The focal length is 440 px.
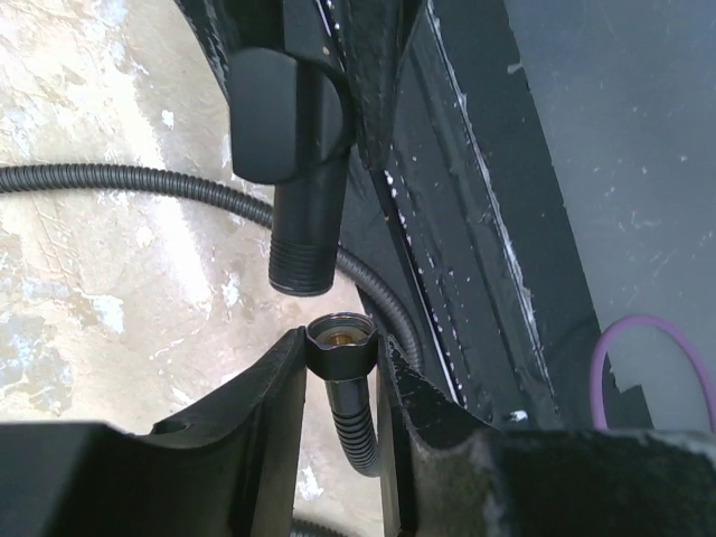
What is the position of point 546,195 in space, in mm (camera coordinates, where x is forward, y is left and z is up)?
(288, -120, 51)

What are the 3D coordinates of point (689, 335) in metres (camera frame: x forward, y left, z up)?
(0.312, -0.234, -0.046)

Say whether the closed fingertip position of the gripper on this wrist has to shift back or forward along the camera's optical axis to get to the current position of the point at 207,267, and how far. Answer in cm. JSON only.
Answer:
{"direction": "forward", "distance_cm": 11.0}

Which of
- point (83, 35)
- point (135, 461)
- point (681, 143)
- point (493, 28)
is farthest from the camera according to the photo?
point (681, 143)

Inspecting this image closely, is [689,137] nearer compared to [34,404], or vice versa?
[34,404]

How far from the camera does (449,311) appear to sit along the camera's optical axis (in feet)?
0.928

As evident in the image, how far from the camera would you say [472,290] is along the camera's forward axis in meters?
0.285

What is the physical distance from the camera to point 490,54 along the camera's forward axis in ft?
0.912

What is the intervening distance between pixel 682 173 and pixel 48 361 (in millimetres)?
427

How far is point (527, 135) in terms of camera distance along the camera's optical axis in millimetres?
284

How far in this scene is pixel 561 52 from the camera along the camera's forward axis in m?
0.287

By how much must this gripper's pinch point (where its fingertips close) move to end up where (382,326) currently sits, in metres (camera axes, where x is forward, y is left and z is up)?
(0.135, -0.019, -0.011)

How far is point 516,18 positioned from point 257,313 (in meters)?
0.251

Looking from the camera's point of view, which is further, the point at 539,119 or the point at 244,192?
the point at 539,119

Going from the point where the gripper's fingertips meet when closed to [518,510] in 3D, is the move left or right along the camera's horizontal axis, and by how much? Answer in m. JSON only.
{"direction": "right", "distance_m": 0.019}

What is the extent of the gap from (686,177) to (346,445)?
1.004 ft

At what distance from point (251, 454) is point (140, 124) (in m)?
0.240

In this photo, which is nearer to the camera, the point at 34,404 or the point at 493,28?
the point at 34,404

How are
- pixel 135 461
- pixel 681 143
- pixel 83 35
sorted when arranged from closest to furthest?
pixel 135 461 → pixel 83 35 → pixel 681 143

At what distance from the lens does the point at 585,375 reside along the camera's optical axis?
29.7 centimetres

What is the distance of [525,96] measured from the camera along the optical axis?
0.283 meters

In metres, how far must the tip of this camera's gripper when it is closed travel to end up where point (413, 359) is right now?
0.146

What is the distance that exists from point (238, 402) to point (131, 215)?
20.4 centimetres

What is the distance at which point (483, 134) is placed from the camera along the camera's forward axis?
0.279m

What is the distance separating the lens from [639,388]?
0.306m

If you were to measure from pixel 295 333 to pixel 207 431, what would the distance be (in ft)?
0.235

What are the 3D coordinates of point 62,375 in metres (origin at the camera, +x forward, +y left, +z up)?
(0.245, 0.172, -0.059)
